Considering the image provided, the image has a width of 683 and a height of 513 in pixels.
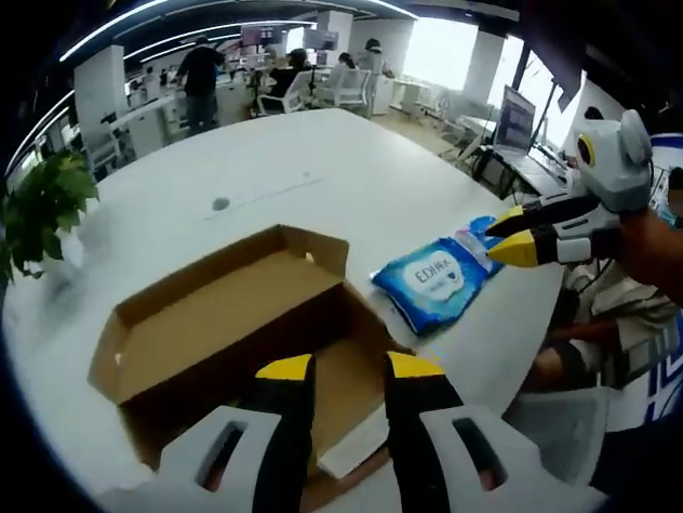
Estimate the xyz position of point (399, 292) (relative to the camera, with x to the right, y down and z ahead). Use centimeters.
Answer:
(7.4, 4.7, 28.5)

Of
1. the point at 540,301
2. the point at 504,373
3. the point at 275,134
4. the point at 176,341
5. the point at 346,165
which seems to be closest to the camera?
the point at 176,341

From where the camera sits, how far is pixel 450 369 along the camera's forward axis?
0.255 metres

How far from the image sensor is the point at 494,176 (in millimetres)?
2137

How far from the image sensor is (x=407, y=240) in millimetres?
404

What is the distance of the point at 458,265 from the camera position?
1.099ft

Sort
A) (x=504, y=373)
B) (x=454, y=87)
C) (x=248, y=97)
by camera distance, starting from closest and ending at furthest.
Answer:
(x=504, y=373) < (x=248, y=97) < (x=454, y=87)

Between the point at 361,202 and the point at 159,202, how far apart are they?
494 millimetres

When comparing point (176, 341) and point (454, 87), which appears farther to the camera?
point (454, 87)

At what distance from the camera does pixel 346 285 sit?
226 mm

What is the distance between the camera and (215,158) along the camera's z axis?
55.9cm

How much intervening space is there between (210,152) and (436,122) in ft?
14.256

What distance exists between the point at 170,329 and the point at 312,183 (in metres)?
0.409

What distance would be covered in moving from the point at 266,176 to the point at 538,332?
0.676 meters

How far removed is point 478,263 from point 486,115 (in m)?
4.408

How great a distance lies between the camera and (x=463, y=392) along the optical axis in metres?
0.232

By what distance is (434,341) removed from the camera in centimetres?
28.2

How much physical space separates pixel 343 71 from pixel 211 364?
3.044 metres

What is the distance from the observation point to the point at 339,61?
7.190ft

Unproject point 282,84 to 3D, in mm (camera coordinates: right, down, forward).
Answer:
(-646, -1803, 1855)

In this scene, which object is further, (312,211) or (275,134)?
(275,134)

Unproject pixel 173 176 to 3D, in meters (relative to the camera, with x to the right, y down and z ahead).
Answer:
(-0.483, -0.223, 0.492)

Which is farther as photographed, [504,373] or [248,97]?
[248,97]
